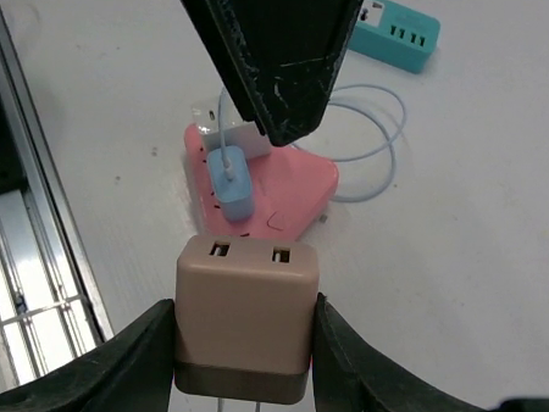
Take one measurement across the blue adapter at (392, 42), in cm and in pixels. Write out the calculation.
True size ≈ 5.6 cm
Opposite edges: (385, 61), (406, 8)
Apparent size = √((406 - 385)² + (61 - 8)²) = 57 px
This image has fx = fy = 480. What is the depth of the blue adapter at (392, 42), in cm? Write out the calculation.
Distance = focal length · true size / apparent size = 480 · 5.6 / 57 = 47.2 cm
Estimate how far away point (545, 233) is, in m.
0.457
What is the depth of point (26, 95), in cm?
43.1
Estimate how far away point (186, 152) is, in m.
0.434
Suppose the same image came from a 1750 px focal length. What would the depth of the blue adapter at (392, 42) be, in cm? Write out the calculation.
Distance = focal length · true size / apparent size = 1750 · 5.6 / 57 = 171.9 cm
